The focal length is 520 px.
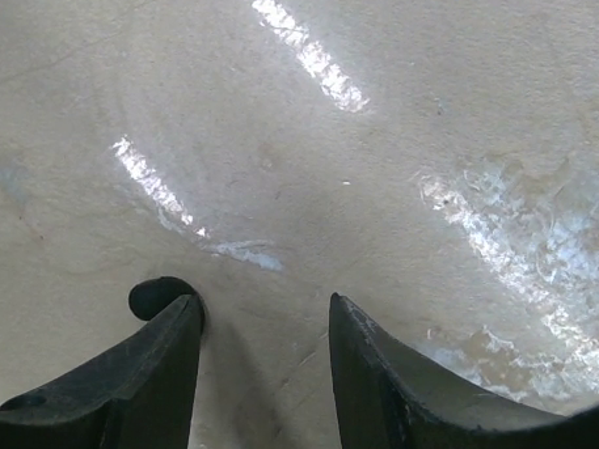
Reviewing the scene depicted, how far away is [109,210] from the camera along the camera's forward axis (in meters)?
0.171

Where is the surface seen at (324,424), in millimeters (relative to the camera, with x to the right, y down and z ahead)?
(8, 62, 159)

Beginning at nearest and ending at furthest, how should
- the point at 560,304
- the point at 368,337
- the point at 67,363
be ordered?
the point at 368,337 → the point at 560,304 → the point at 67,363

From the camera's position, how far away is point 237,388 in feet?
0.534

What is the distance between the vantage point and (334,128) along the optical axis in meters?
0.162

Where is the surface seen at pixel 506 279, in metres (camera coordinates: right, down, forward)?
(0.060, 0.016, 0.153)

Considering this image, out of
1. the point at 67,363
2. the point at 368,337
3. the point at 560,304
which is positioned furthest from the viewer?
the point at 67,363

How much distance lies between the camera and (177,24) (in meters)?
0.171

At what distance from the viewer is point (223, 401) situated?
0.163 m

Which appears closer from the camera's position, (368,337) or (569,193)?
(368,337)

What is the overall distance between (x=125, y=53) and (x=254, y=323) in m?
0.101

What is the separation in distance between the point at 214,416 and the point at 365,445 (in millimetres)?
84

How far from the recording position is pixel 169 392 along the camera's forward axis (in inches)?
4.00

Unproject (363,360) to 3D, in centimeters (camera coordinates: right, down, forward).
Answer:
(1.2, 2.5, 9.5)

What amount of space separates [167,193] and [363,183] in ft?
0.210

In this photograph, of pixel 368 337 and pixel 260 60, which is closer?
pixel 368 337

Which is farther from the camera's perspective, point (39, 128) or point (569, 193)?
point (39, 128)

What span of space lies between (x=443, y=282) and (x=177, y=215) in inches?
3.39

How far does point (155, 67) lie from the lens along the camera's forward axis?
171 millimetres

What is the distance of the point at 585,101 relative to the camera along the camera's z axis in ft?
0.498

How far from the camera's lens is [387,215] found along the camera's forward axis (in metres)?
0.158

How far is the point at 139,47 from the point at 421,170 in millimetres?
101

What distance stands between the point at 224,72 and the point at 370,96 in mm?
47
